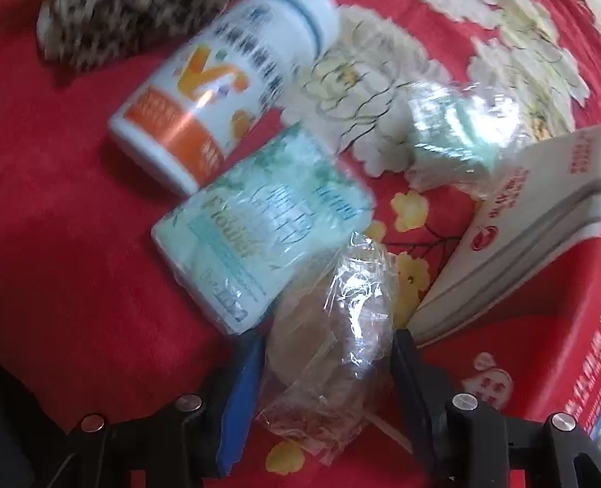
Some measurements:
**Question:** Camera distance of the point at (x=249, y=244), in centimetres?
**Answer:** 11.7 cm.

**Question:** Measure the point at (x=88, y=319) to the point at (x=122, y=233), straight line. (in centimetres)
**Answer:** 3.9 cm.

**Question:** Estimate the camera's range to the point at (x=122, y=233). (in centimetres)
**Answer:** 12.8 cm.

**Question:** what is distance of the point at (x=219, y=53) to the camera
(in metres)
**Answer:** 0.110 m.

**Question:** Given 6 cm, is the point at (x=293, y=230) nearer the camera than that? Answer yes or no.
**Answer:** No.

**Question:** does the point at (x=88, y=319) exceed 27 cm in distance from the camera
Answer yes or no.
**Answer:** No.

